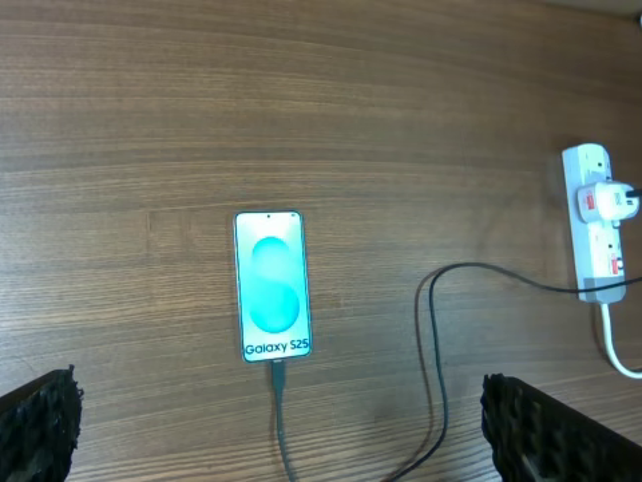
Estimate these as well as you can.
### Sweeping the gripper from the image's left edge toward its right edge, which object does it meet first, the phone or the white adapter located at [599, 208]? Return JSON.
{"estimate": "the phone"}

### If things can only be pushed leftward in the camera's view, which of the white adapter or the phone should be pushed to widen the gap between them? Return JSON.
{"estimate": "the phone"}

